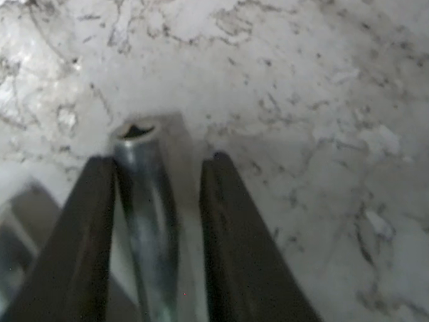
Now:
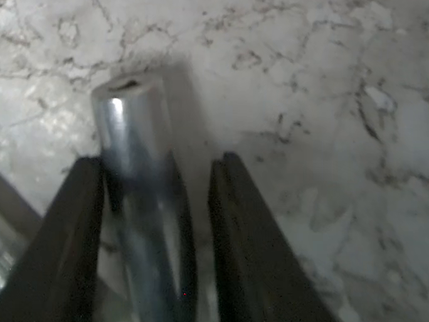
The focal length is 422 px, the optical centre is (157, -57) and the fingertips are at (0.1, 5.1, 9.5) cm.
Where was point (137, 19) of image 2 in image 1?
[138, 115]
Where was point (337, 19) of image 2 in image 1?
[343, 138]
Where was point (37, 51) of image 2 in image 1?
[34, 136]
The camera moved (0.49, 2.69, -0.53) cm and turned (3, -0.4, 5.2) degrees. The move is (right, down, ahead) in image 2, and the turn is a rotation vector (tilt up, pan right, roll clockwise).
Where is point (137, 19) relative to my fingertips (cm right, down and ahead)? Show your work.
Same point in image 1: (138, 115)
Lens distortion: small
Corrected for the turn = (138, 115) rotated by (-3, 0.4, -5.2) degrees = (158, 142)
Shift in y = 142 − 19 = 123 px
Pixels from centre = 142 − (-57) = 199 px
Depth = (focal length × move down − pixels from centre × move ahead) / shift = (422 × 2.69 − 199 × (-0.53)) / 123 = (1135.18 − (-105.47)) / 123 = 1240.65 / 123 = 10.1 cm
Right of the camera = (x − centre x) × depth / focal length = (137 − 157) × 10.1 / 422 = -0.5 cm
Down from the camera = (y − centre y) × depth / focal length = (19 − (-57)) × 10.1 / 422 = 1.8 cm
From the fingertips = (right, down, depth) − fingertips = (-0.5, 1.8, 10.1) − (0.1, 5.1, 9.5) = (-0.6, -3.3, 0.6) cm
Between the fingers? no
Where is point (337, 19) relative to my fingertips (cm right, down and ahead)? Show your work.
Same point in image 1: (343, 138)
Lens distortion: small
Corrected for the turn = (343, 138) rotated by (-3, 0.4, -5.2) degrees = (370, 148)
Shift in y = 148 − 19 = 129 px
Pixels from centre = 148 − (-57) = 205 px
Depth = (focal length × move down − pixels from centre × move ahead) / shift = (422 × 2.69 − 205 × (-0.53)) / 129 = (1135.18 − (-108.65)) / 129 = 1243.83 / 129 = 9.6 cm
Right of the camera ≈ 4.2 cm
Down from the camera ≈ 1.6 cm
From the fingertips = (right, down, depth) − fingertips = (4.2, 1.6, 9.6) − (0.1, 5.1, 9.5) = (4.1, -3.5, 0.1) cm
Between the fingers? no
